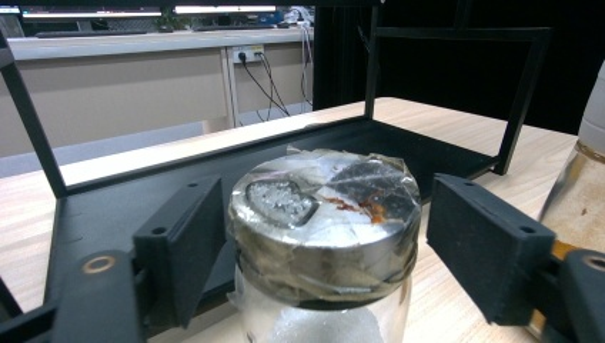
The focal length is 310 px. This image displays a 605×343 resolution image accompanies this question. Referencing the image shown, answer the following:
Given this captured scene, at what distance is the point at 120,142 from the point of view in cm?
133.4

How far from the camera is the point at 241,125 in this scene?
1.60 metres

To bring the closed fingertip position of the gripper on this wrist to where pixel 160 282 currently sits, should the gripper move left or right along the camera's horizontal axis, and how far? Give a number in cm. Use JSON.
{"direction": "left", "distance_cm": 4.0}

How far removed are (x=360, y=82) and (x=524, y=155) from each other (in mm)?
1177

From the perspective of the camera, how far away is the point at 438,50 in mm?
1088

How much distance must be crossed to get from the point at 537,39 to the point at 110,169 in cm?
42.6

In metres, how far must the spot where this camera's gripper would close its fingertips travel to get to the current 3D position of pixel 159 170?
0.24

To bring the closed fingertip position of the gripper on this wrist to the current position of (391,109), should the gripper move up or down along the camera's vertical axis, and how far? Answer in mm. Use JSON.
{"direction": "up", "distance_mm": 114}

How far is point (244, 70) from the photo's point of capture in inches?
58.92

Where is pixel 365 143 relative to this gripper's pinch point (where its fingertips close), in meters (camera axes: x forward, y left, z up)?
(0.243, -0.064, 0.040)

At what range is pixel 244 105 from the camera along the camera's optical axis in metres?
1.56

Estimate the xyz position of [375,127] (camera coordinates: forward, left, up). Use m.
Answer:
(0.399, -0.095, 0.057)

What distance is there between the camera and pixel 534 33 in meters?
0.24

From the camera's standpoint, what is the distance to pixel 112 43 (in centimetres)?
116.3

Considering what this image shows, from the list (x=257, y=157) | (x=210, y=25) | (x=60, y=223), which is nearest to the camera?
(x=60, y=223)

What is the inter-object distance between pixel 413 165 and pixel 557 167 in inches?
6.12

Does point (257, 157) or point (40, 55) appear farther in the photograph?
point (40, 55)

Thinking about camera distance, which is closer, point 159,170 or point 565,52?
point 159,170

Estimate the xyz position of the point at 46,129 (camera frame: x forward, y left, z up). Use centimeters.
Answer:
(116.3, 96.6, 16.3)

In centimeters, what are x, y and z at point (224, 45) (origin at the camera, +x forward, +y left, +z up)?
(136.9, 34.2, 56.4)

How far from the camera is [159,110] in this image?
1354mm

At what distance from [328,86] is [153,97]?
2.574ft

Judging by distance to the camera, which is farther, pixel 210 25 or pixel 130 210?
pixel 210 25

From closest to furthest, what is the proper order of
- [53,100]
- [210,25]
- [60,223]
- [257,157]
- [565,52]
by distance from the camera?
[60,223], [257,157], [565,52], [53,100], [210,25]

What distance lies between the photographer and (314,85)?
149.4 centimetres

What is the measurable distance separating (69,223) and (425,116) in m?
0.46

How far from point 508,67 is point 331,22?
71.3cm
